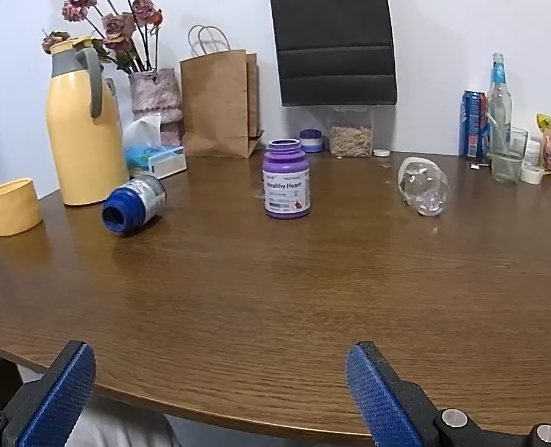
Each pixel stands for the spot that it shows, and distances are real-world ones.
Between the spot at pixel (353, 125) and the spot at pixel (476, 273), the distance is 524 mm.
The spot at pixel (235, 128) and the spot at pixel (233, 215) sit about 396 mm from each other.
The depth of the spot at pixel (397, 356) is 247 mm.
